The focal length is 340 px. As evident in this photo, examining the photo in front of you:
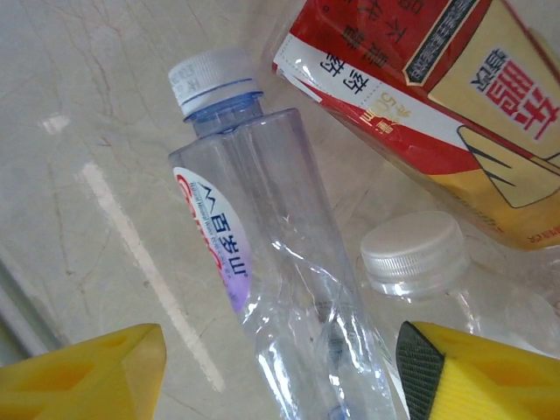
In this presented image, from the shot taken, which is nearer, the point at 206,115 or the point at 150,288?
the point at 206,115

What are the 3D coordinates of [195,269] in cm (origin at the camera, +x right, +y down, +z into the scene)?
(-4.1, 3.0, 17.4)

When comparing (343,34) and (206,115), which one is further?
(206,115)

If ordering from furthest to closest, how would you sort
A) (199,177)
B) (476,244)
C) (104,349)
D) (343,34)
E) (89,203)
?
1. (476,244)
2. (89,203)
3. (199,177)
4. (343,34)
5. (104,349)

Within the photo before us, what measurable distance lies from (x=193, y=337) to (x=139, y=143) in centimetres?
10.3

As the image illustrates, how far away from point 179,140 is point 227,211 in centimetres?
6.1

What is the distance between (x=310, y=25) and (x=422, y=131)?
4.9 centimetres

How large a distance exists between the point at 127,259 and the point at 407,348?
0.444 feet

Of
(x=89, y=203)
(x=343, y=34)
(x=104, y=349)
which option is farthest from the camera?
(x=89, y=203)

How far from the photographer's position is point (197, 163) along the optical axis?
0.392ft

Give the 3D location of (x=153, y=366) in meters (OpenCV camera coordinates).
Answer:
(-0.031, 0.039, 0.086)

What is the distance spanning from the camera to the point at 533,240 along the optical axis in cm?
13.7

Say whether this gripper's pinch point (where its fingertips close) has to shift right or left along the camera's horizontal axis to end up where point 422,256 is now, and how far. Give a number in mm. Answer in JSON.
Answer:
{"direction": "right", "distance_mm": 53}

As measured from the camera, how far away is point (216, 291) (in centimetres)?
17.8

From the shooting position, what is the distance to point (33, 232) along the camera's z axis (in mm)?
162

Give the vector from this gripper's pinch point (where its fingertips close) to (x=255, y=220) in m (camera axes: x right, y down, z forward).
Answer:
(-0.009, -0.032, 0.032)

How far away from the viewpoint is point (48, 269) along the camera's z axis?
6.52 inches

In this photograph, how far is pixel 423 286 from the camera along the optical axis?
12.9 centimetres

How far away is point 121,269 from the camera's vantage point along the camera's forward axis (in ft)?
0.557

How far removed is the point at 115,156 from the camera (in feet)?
0.524

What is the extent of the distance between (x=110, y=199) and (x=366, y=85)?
125mm

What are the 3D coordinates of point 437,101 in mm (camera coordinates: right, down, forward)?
(50, -34, 106)

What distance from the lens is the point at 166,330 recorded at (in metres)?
0.178

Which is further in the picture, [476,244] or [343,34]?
[476,244]

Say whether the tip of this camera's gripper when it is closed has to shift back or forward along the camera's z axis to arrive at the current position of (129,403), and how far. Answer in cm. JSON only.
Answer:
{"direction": "back", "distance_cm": 2.0}

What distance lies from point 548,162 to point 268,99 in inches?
4.45

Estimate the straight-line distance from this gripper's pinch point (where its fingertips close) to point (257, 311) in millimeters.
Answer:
43
